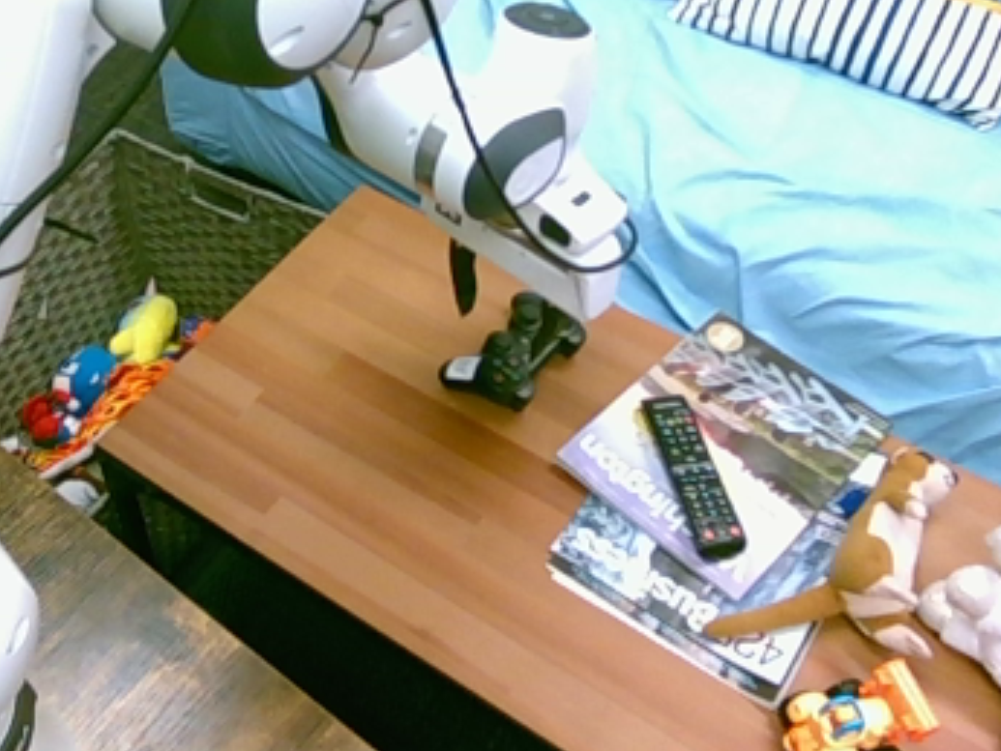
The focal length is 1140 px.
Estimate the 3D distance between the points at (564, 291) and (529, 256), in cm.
4.3
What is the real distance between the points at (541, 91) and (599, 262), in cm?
16.9
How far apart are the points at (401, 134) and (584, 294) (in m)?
0.223
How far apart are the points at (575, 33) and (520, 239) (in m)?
0.207
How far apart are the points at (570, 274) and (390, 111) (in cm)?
22.4
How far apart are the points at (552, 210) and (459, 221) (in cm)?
13.2
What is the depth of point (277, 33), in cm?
45.7
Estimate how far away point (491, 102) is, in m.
0.821
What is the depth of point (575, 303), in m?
0.964
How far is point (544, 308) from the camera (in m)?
1.012
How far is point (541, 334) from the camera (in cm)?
103.3
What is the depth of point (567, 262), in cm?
95.3
